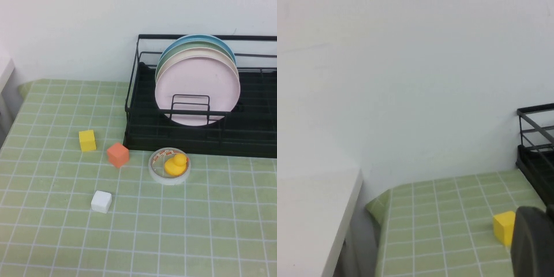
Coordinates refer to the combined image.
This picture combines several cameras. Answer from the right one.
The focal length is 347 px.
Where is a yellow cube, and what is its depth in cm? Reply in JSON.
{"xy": [503, 226], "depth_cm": 55.7}
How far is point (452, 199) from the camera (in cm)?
75.0
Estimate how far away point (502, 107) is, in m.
0.794
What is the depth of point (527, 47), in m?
0.747
